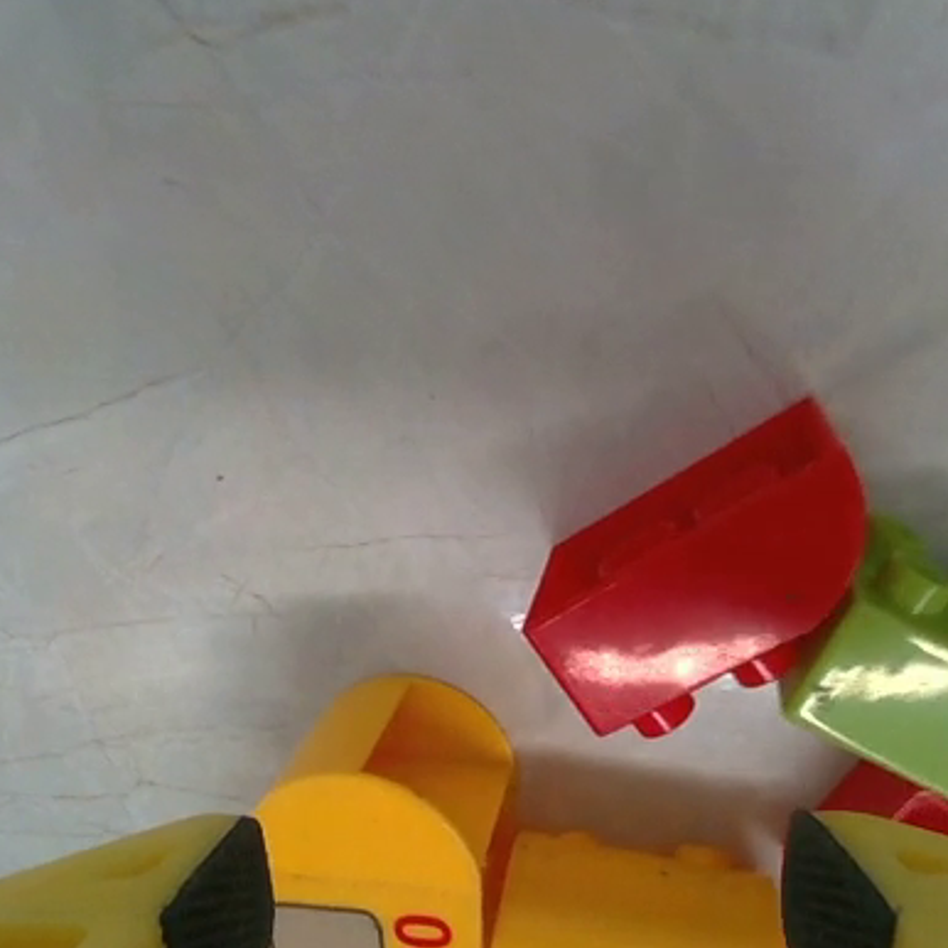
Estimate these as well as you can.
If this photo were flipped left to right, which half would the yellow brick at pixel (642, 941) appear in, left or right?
left
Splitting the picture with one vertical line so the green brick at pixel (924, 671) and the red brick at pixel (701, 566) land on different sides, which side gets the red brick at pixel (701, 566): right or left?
left
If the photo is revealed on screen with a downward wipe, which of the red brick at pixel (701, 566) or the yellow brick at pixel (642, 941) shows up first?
the red brick
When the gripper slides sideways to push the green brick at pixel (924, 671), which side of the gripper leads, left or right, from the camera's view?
right
